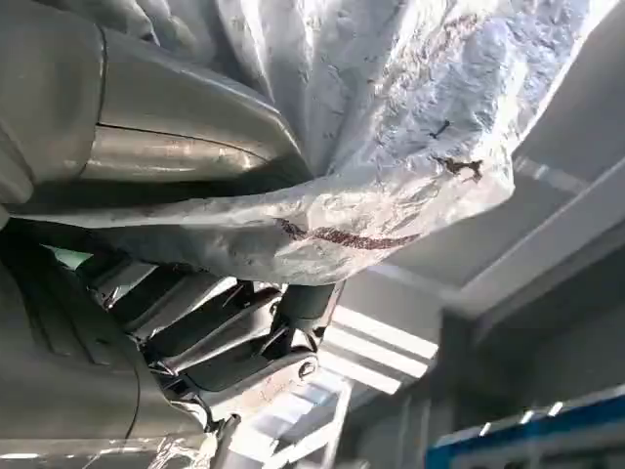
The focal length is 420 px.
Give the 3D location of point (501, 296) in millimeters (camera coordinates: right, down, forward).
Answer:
(1845, 612, 4279)

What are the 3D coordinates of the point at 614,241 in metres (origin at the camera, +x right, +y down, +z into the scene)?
(2.258, 0.056, 3.313)

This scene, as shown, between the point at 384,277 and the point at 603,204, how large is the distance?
2018mm

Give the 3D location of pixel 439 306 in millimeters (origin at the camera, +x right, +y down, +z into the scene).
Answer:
(1356, 774, 4641)

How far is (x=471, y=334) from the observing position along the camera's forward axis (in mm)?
4622

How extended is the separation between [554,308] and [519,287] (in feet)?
1.136

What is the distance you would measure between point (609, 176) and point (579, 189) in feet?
0.792

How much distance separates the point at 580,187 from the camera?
327.2cm

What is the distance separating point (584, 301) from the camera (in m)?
3.697

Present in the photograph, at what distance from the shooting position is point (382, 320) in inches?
170.04

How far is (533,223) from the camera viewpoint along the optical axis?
11.864 ft

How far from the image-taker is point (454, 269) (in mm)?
4275

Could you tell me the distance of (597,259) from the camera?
339.1 cm

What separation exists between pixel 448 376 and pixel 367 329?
997 mm

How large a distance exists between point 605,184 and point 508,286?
136.4 cm

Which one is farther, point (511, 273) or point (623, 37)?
point (511, 273)

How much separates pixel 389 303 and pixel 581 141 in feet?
7.270

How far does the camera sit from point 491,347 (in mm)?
4471

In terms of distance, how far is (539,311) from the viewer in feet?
12.961
